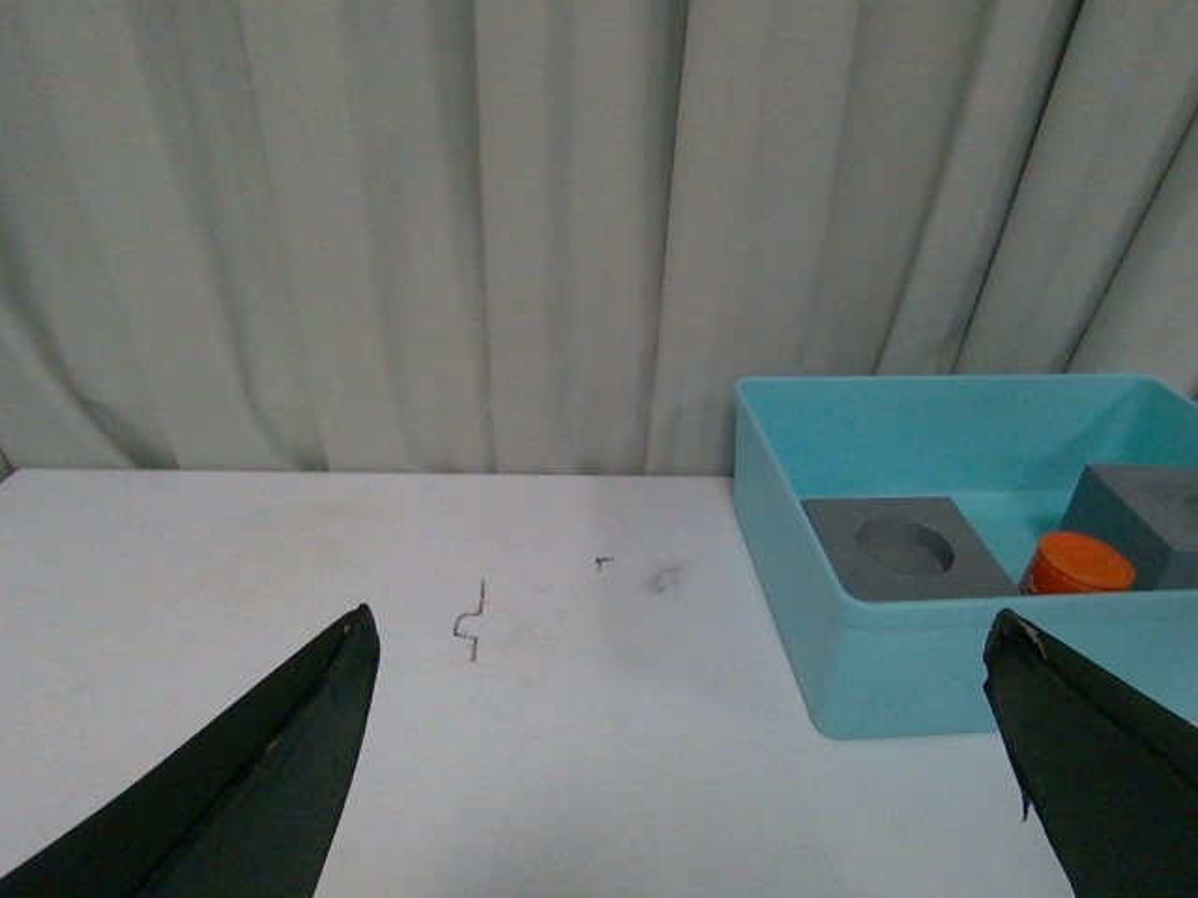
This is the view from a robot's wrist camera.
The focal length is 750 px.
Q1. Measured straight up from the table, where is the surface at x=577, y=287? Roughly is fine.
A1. 162 mm

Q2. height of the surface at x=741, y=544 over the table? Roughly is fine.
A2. 0 mm

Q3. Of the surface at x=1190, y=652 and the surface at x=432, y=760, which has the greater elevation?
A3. The surface at x=1190, y=652

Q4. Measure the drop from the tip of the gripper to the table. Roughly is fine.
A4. 263 mm

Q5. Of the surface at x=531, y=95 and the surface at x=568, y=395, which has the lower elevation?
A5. The surface at x=568, y=395

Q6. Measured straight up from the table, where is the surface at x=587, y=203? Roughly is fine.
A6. 219 mm

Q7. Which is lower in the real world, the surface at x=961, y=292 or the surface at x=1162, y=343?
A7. The surface at x=1162, y=343

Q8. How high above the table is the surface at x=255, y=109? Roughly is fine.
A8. 271 mm

